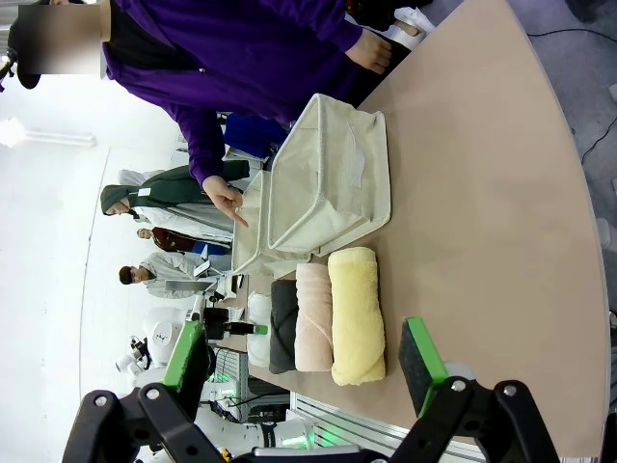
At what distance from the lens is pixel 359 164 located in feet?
1.81

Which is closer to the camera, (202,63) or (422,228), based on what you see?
(422,228)

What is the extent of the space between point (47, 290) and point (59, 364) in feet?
3.40

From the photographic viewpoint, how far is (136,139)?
200.56 inches

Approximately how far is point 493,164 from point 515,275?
135 mm

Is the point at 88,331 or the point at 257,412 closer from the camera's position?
the point at 257,412

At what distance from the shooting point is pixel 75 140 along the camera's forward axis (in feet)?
15.24

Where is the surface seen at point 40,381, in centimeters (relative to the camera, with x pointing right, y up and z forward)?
(-362.7, -192.5, 337.3)

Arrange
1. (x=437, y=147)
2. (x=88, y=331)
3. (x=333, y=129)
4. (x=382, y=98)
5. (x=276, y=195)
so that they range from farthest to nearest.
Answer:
(x=88, y=331) → (x=276, y=195) → (x=382, y=98) → (x=333, y=129) → (x=437, y=147)

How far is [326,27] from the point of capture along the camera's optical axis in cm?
52.8

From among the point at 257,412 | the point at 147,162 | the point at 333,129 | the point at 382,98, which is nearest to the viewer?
the point at 333,129

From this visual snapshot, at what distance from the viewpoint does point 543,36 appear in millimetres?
1044

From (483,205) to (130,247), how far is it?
5145mm

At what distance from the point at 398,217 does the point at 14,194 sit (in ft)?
19.43

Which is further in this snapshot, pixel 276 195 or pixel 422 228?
pixel 276 195

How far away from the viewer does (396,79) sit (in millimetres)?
574

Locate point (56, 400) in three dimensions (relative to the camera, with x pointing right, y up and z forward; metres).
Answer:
(-3.377, -2.165, 3.385)

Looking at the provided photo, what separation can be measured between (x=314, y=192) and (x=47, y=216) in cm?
522.0

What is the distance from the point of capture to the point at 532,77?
31.4 cm

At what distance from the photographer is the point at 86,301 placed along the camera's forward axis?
13.372 ft

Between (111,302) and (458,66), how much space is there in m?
4.96

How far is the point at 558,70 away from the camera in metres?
1.00

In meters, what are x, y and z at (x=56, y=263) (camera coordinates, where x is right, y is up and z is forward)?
(-3.621, -0.364, 4.042)
